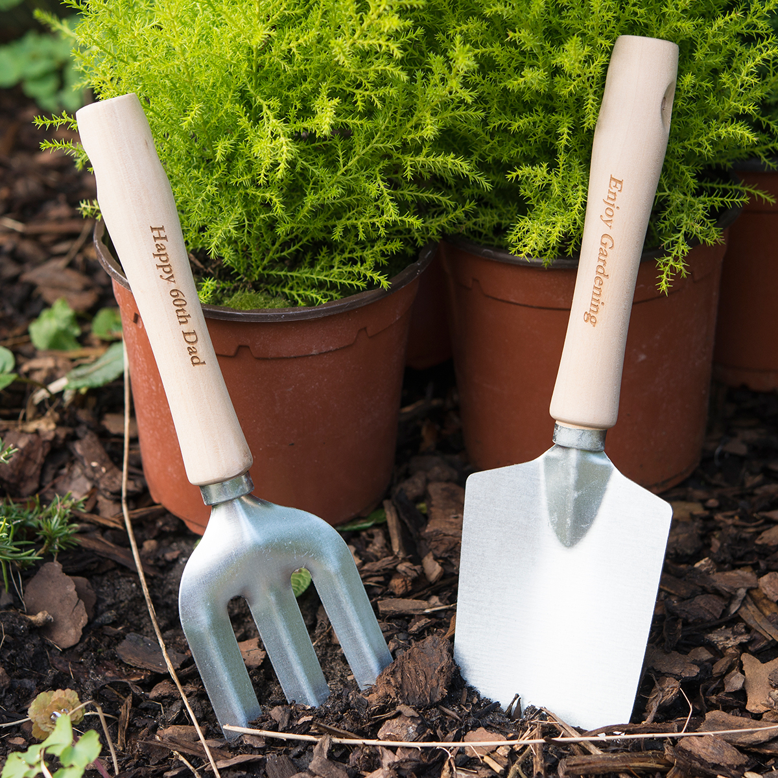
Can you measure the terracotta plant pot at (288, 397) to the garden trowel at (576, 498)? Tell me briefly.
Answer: Close to 12.6 cm.
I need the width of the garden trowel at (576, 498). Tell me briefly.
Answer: I'd say 7.8 cm.
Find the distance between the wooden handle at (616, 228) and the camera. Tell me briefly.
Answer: Roughly 46.1 cm.
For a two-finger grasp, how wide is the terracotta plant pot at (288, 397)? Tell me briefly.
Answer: Something like 11.5 cm.
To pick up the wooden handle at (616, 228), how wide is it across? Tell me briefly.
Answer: About 2.3 cm.
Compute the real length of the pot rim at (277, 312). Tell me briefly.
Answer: close to 12.6 cm
